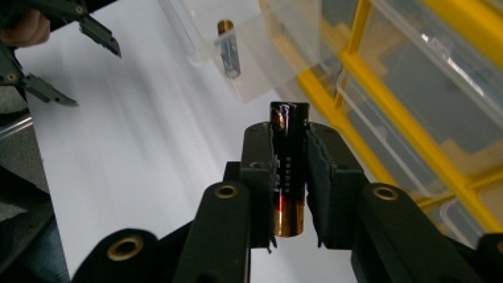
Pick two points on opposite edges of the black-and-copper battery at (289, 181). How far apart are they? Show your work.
True size ≈ 4.5 cm
Opposite edges: (289, 102), (289, 236)
Apparent size = 236 - 102 = 134 px
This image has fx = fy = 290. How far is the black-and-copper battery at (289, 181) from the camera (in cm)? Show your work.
Depth = focal length · true size / apparent size = 290 · 4.5 / 134 = 9.7 cm
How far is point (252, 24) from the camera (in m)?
0.160
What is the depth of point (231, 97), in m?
0.364
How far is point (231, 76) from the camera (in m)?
0.191
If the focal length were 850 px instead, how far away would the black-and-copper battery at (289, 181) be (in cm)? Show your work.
Depth = focal length · true size / apparent size = 850 · 4.5 / 134 = 28.5 cm
